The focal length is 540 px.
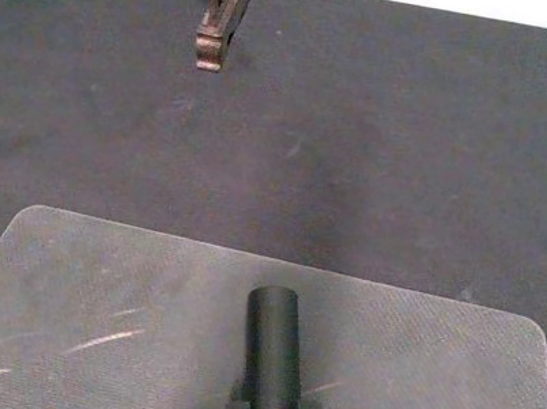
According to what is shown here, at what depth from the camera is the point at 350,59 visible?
0.313 meters

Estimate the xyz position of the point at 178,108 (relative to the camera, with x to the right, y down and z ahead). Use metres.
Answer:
(-0.049, -0.050, 0.281)

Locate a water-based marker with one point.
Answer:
(272,344)

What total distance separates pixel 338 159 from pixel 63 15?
0.627 ft

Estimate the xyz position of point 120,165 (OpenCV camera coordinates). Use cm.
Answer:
(-7.3, -1.9, 25.5)

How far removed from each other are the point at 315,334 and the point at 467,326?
6.2 centimetres

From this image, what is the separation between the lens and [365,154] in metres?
0.269

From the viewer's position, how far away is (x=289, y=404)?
5.91 inches

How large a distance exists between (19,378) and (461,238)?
0.625 ft

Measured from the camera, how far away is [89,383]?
0.187 meters

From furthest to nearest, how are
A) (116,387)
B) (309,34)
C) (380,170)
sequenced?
(309,34) > (380,170) > (116,387)

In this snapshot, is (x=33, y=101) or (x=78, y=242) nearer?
(x=78, y=242)

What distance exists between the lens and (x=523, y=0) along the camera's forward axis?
0.329 metres

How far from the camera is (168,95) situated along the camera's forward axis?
11.26 inches

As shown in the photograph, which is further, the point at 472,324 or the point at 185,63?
the point at 185,63

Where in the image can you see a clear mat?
(76, 371)

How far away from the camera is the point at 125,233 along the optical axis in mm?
230

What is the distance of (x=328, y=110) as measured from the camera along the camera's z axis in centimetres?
28.6

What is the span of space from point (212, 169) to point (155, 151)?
0.100 feet
